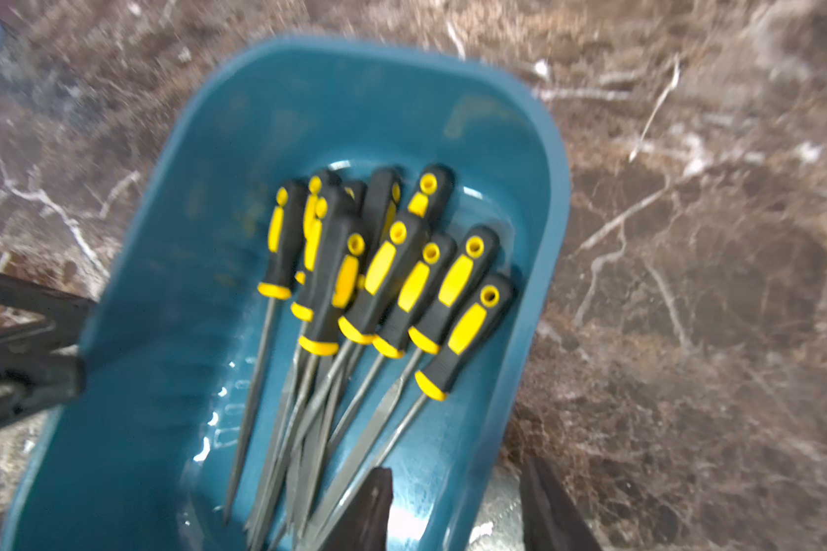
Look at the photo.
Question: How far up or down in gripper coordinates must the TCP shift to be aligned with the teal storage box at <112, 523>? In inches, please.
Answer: down by 2.6

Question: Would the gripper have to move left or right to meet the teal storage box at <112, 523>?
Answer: left

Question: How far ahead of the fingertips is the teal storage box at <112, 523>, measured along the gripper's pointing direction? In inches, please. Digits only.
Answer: 1.1

